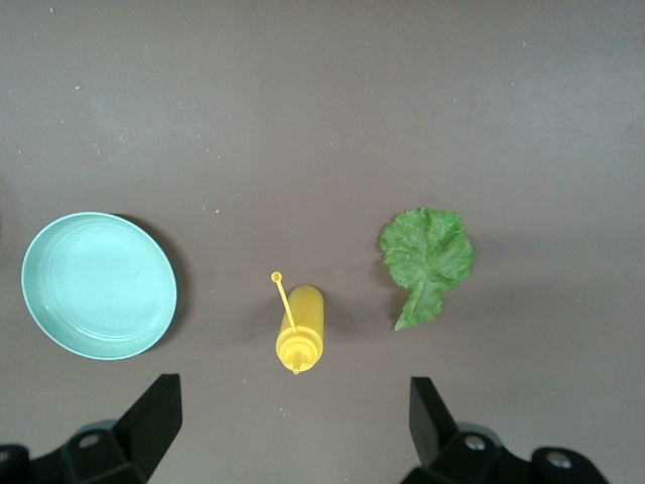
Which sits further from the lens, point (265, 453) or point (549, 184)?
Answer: It's point (265, 453).
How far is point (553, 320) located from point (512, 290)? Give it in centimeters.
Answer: They're about 7.4 cm apart.
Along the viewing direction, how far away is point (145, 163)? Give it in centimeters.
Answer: Roughly 49.2 cm.
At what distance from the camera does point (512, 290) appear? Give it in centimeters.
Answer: Close to 52.4 cm.
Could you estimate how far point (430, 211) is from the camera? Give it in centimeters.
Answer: I'd say 50.0 cm.
